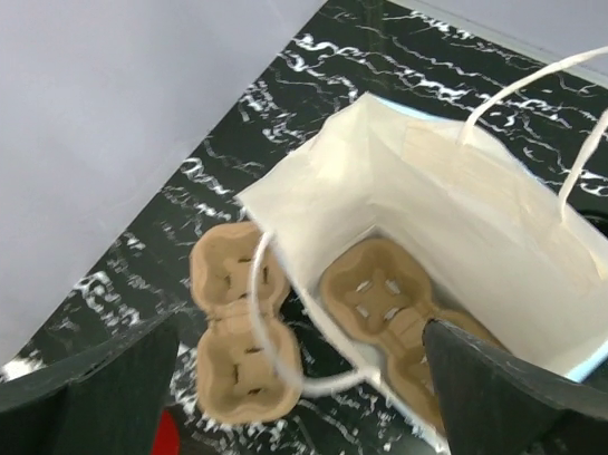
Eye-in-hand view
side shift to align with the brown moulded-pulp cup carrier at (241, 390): Left by 70 mm.
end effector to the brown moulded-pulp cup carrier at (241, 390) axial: 127 mm.
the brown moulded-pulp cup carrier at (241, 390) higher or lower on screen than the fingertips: Lower.
